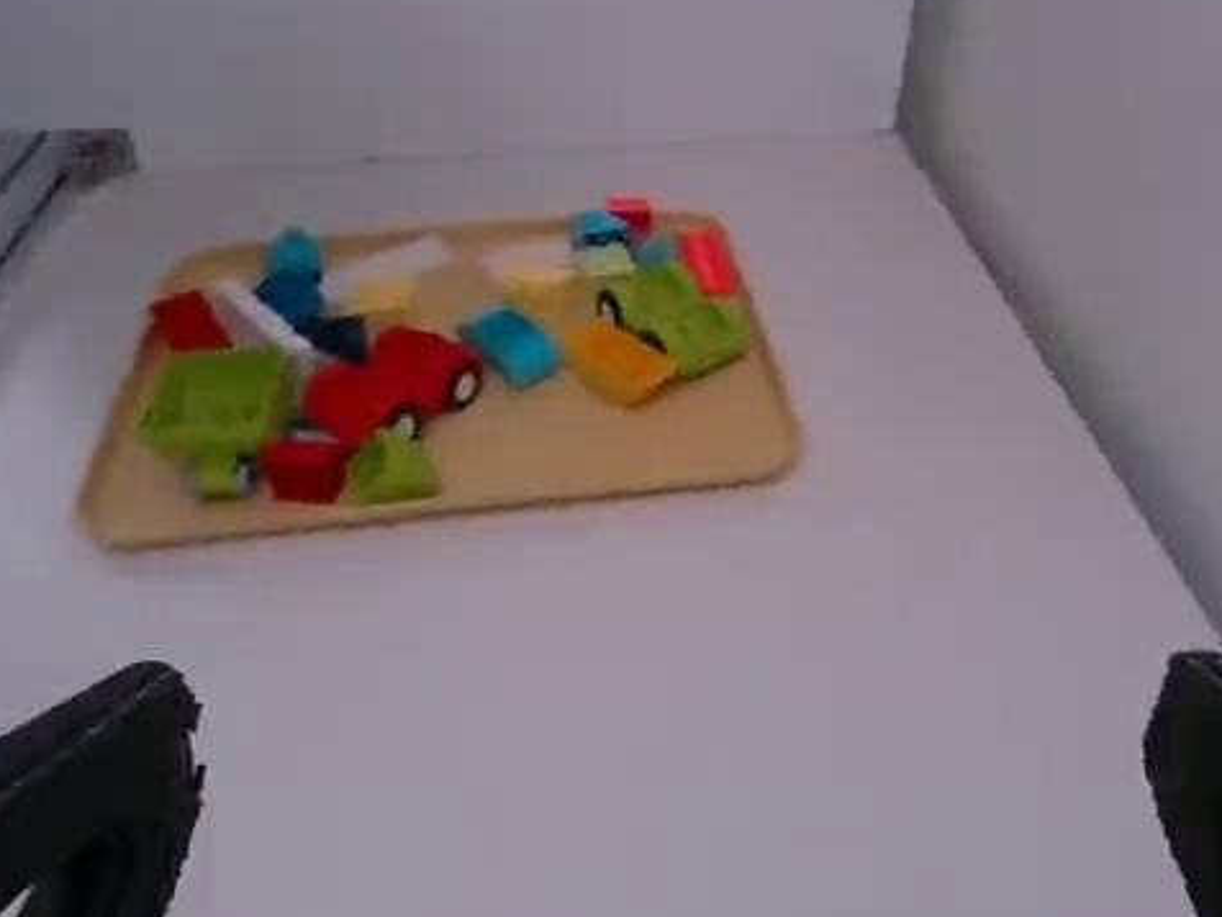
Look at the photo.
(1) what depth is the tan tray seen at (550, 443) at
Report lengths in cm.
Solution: Estimated at 55.9 centimeters.
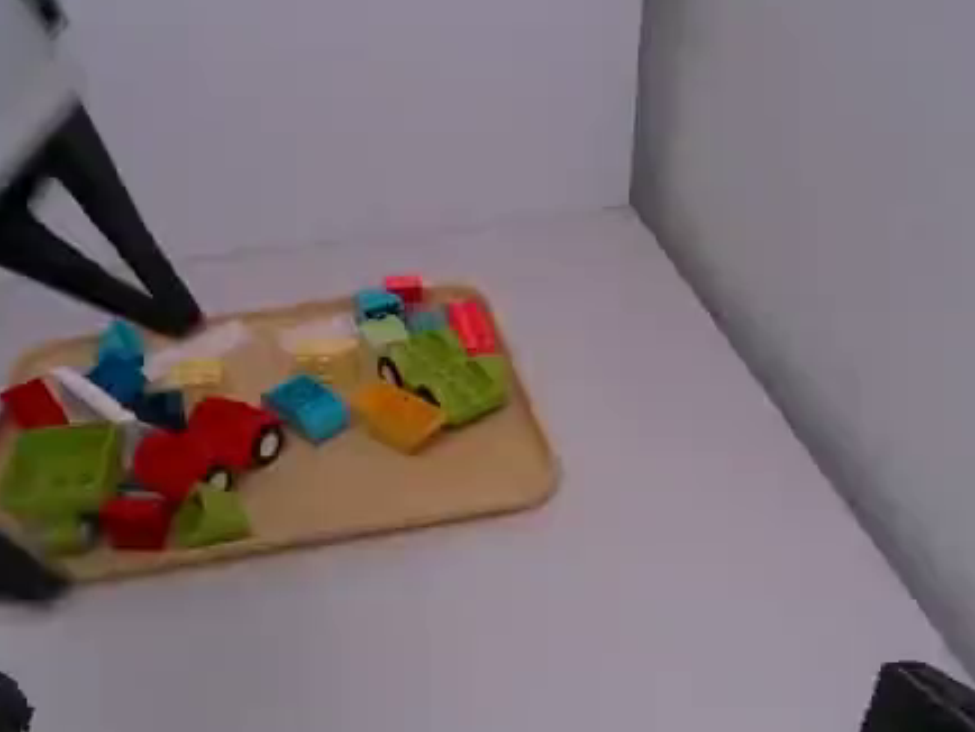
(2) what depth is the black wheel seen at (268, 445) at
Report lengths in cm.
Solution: Estimated at 59.0 centimeters.
